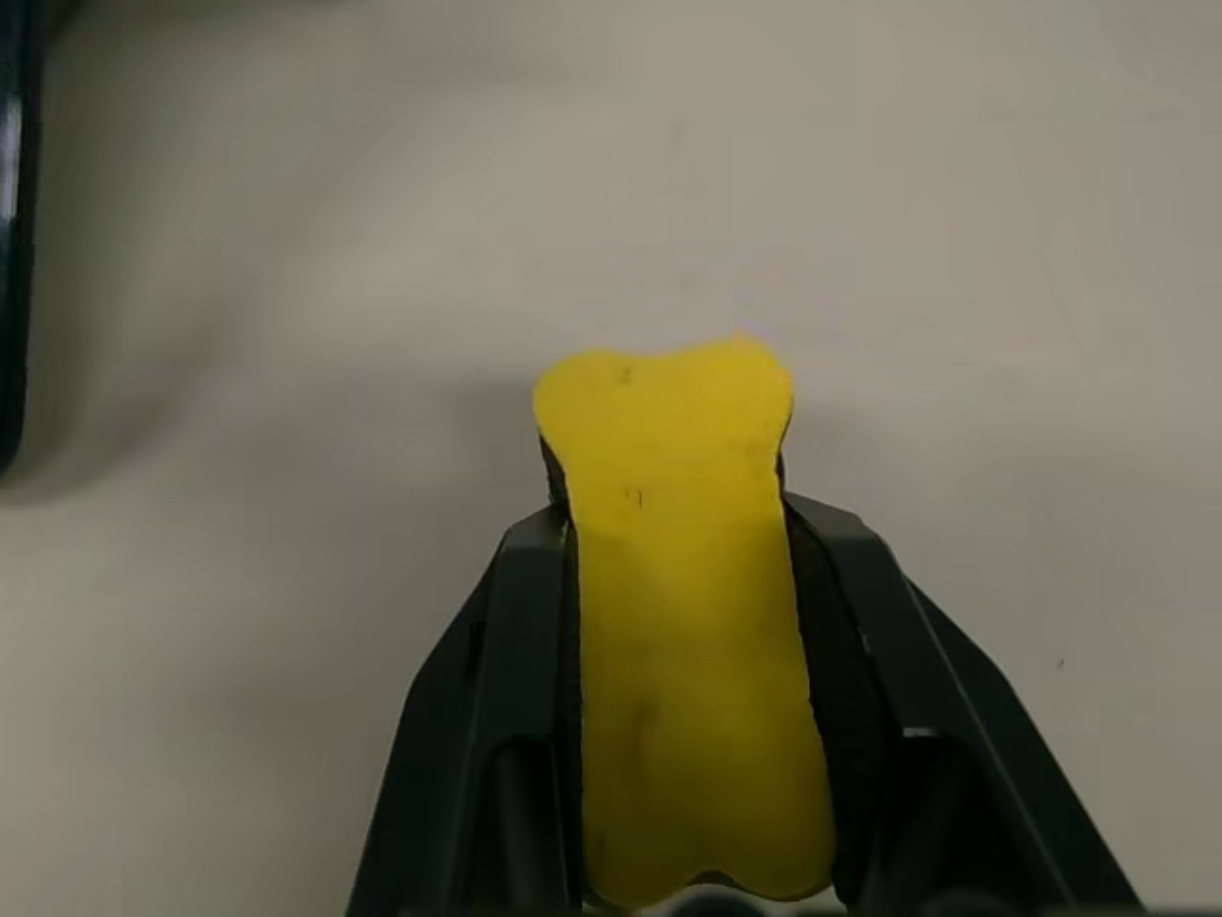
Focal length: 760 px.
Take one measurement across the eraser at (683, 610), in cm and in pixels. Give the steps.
Real span ≈ 6.3 cm
Edges: (659, 355), (708, 872)
Span in pixels = √((708 - 659)² + (872 - 355)²) = 519 px
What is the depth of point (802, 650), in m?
0.08
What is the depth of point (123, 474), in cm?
11.5
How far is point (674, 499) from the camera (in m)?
0.09
